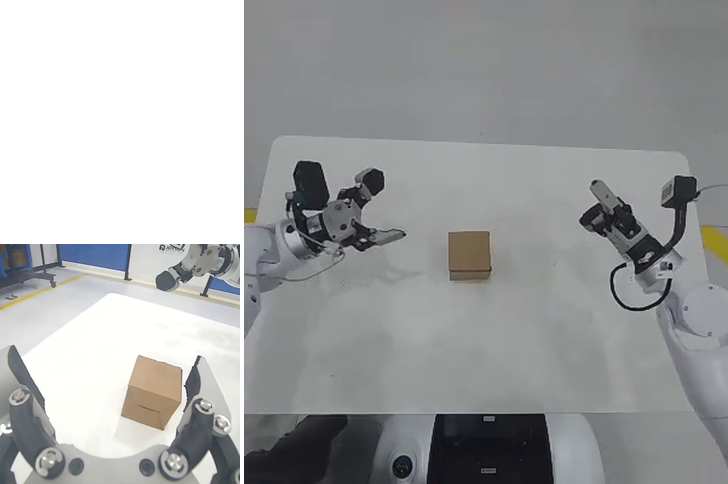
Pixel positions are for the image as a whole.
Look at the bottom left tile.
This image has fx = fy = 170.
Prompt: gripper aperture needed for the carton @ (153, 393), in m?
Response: 0.076

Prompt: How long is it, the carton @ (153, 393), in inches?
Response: 4.3

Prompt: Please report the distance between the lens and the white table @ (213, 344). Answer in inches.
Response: 20.9

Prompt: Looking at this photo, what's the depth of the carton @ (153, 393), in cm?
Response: 23.5

